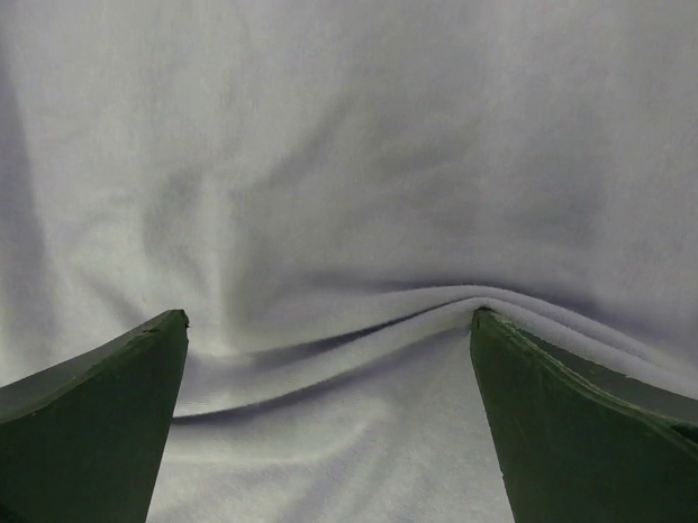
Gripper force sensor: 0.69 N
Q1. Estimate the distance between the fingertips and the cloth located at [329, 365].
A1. Around 2.7 cm.

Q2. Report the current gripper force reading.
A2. The gripper force reading is 0.69 N.

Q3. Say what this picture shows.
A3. It shows a close view of a pale, wrinkled piece of fabric with two dark gripper fingers at the lower corners.

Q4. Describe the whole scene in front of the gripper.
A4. A plain, pale greyish fabric fills the view, with soft wrinkles across it and a raised fold running through the lower part. Two dark gripper fingers reach in from the lower left and lower right, with the fold between them.

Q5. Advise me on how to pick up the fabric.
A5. Close the fingers gently on the raised fold and lift slowly.

